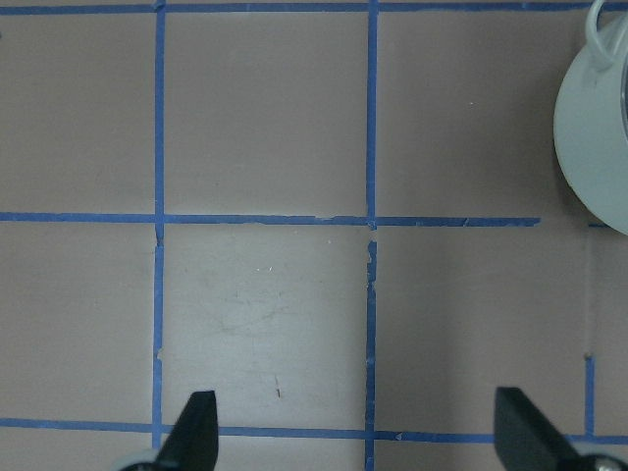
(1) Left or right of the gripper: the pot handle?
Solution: Easy: right.
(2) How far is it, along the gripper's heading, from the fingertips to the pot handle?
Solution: It's 26.5 cm.
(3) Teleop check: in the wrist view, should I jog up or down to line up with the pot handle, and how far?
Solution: Target offset 19.3 cm up.
